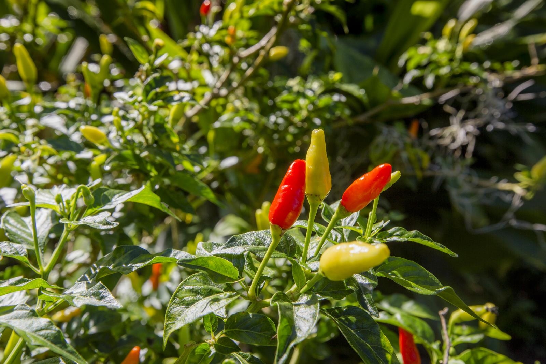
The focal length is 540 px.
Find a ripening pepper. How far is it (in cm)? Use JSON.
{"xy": [317, 167], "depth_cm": 22.1}
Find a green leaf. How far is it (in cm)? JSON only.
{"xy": [419, 281], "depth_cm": 21.8}
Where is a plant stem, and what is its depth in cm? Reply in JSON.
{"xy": [264, 260], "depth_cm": 21.2}
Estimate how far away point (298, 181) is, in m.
0.222
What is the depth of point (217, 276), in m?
0.220
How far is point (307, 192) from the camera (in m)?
0.224
